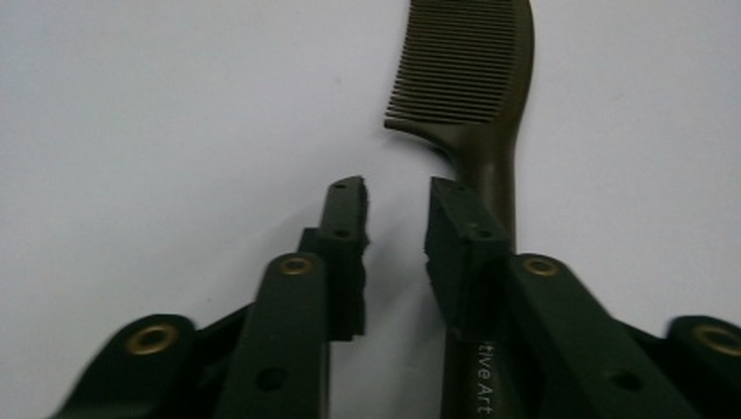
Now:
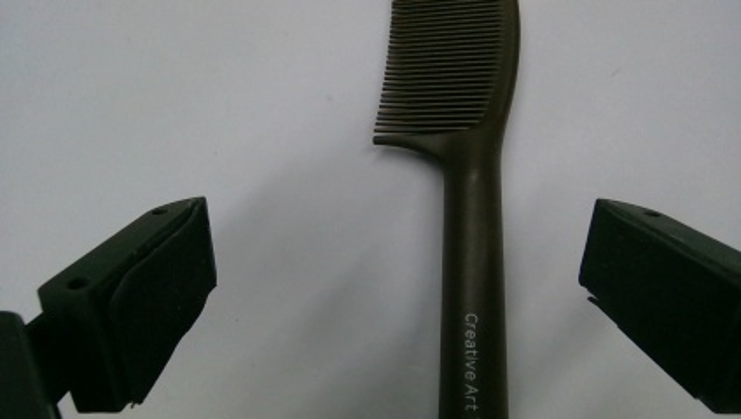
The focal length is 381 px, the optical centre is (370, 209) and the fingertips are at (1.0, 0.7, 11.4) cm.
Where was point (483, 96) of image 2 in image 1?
[497, 97]
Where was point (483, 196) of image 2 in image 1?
[499, 187]
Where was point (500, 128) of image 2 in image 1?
[515, 126]
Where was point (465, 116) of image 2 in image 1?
[479, 112]
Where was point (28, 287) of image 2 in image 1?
out of view
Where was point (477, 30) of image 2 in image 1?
[494, 35]
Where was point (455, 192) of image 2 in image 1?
[470, 181]
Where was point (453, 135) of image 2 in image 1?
[467, 127]
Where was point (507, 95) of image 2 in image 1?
[522, 97]
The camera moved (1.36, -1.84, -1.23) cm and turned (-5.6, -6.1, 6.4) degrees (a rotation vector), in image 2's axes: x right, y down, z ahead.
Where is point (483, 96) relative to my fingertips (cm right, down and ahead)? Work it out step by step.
Match in image 1: (497, 97)
Lens distortion: small
With the camera's turn undone = (497, 97) rotated by (5.6, 6.1, -6.4) degrees = (533, 32)
Disparity in y = 32 - 96 = -64 px
Pixels from centre = 32 - 209 = -177 px
Depth = (focal length * move down - pixels from centre * move ahead) / disparity = (381 * (-1.84) - (-177) * (-1.23)) / (-64) = (-701.04 - 217.71) / (-64) = -918.75 / (-64) = 14.4 cm
Right of the camera = (x - centre x) * depth / focal length = (483 - 370) * 14.4 / 381 = 4.3 cm
Down from the camera = (y - centre y) * depth / focal length = (96 - 209) * 14.4 / 381 = -4.3 cm
From the fingertips = (right, down, depth) - fingertips = (4.3, -4.3, 14.4) - (1.0, 0.7, 11.4) = (3.3, -5.0, 3.0) cm
Between the fingers? no
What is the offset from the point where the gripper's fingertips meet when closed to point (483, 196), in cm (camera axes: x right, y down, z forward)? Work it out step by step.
Match in image 1: (499, 187)
Lens distortion: small
With the camera's turn undone = (499, 187) rotated by (5.6, 6.1, -6.4) degrees = (542, 130)
Disparity in y = 130 - 196 = -66 px
Pixels from centre = 130 - 209 = -79 px
Depth = (focal length * move down - pixels from centre * move ahead) / disparity = (381 * (-1.84) - (-79) * (-1.23)) / (-66) = (-701.04 - 97.17) / (-66) = -798.21 / (-66) = 12.1 cm
Right of the camera = (x - centre x) * depth / focal length = (483 - 370) * 12.1 / 381 = 3.6 cm
Down from the camera = (y - centre y) * depth / focal length = (196 - 209) * 12.1 / 381 = -0.4 cm
From the fingertips = (right, down, depth) - fingertips = (3.6, -0.4, 12.1) - (1.0, 0.7, 11.4) = (2.6, -1.1, 0.7) cm
Between the fingers? maybe
